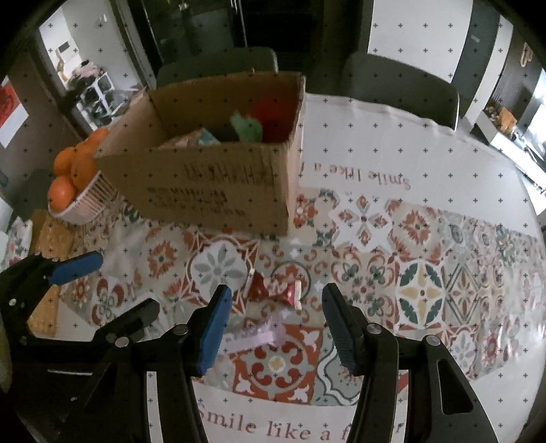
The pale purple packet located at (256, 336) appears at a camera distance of 20.6 centimeters.
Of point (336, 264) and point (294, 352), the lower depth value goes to point (294, 352).
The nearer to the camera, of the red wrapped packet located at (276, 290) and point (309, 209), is the red wrapped packet located at (276, 290).
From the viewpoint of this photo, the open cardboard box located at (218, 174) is 16.5 centimeters away.
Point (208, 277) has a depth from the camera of 25.5 centimeters.
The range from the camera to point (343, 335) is 8.1 centimeters.
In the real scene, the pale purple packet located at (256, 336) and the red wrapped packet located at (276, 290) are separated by 5.6 centimeters, point to point.
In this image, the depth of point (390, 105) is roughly 41.3 centimeters.
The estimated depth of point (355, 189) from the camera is 29.6 centimeters.
